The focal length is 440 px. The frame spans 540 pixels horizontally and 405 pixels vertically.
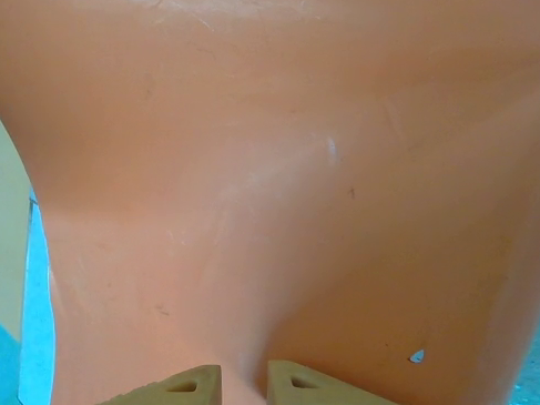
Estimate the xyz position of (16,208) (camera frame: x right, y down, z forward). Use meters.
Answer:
(-0.185, 0.004, 0.307)

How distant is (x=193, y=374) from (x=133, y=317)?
0.05m

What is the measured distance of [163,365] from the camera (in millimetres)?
121

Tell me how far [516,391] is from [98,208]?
0.449 ft

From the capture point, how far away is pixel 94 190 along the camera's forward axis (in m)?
0.14

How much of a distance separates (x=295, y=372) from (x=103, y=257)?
0.08m

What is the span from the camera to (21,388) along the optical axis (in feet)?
1.05

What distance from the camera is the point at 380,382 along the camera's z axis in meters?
0.09

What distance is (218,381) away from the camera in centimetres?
8.2

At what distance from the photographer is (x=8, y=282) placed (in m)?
0.32

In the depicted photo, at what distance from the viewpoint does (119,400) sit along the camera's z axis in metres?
0.07

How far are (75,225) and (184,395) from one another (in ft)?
0.29

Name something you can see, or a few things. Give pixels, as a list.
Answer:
- paper [279, 161]

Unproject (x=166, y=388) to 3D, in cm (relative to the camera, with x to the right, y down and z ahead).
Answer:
(-1.9, 3.4, 7.6)

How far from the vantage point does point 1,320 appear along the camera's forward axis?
1.099 feet
